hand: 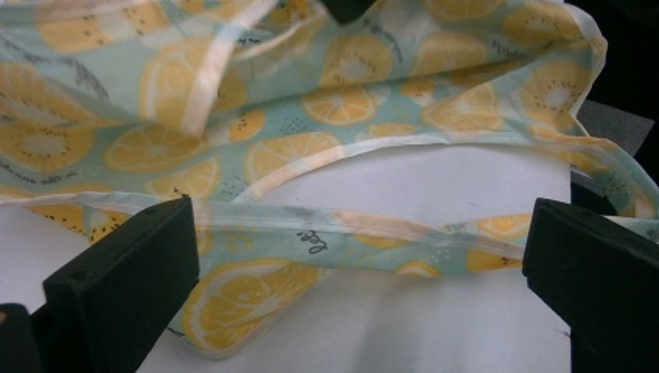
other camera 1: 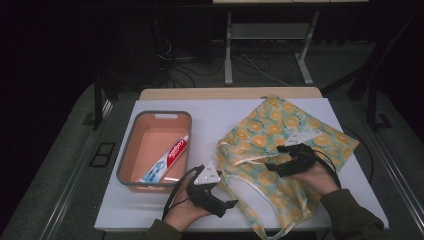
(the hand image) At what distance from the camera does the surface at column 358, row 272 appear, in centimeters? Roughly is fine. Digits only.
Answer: 14
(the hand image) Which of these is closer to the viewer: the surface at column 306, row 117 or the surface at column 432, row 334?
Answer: surface at column 432, row 334
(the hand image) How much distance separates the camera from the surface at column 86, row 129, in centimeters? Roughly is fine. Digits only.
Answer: 17
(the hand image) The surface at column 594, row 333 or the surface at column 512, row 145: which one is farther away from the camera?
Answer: surface at column 512, row 145
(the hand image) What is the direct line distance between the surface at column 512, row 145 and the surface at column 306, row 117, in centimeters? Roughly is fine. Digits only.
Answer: 12
